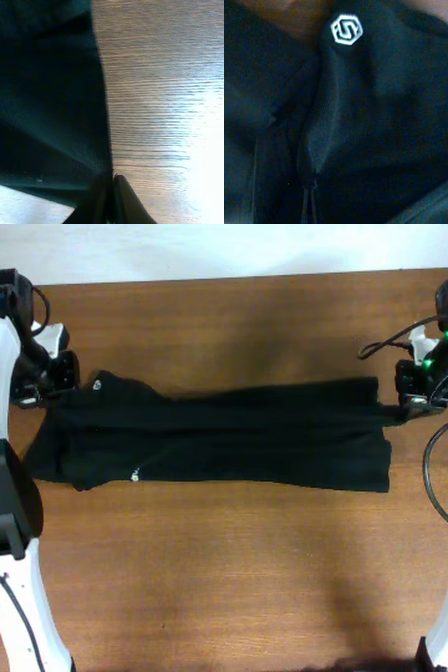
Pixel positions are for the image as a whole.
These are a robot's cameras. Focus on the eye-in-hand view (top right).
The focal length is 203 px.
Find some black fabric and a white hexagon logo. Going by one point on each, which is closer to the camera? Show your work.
Black fabric: at (373, 112), depth ≈ 17.0 cm
White hexagon logo: at (345, 29), depth ≈ 13.9 cm
Depths: 13.9 < 17.0
Closer to the camera: white hexagon logo
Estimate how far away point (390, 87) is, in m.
0.17
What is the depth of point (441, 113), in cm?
18.1
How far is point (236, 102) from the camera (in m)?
0.15
